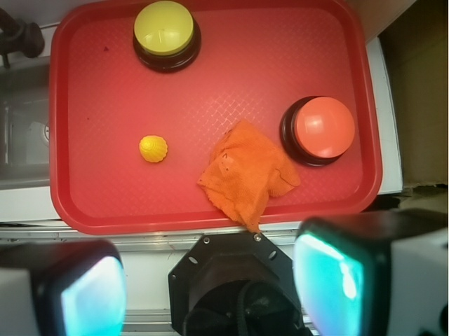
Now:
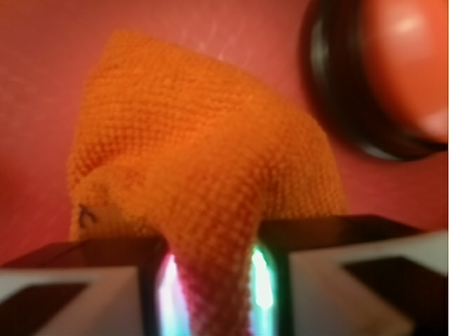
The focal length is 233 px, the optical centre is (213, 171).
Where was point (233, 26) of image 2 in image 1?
[260, 118]
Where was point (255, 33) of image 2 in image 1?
[267, 122]
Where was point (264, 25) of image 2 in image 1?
[270, 119]
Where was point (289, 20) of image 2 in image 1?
[278, 119]
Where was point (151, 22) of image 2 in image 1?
[235, 113]
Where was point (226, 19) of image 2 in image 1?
[258, 116]
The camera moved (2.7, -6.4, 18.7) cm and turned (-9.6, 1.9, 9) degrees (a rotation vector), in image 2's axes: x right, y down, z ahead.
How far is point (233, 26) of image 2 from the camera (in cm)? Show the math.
Match in image 1: (260, 118)
Lens distortion: too large to triangulate
Depth by eye ≈ 8.8 cm
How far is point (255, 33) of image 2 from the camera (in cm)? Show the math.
Match in image 1: (267, 122)
Lens distortion: small
Without the rotation = (267, 122) rotated by (9.6, -1.9, -9) degrees = (250, 72)
Disparity in y = 72 - 33 = 39 px
Pixels from centre = 72 - 171 = -99 px
Depth = (focal length * move down - pixels from centre * move ahead) / disparity = (233 * (-6.4) - (-99) * 18.7) / 39 = (-1491.2 - (-1851.3)) / 39 = 360.1 / 39 = 9.2 cm
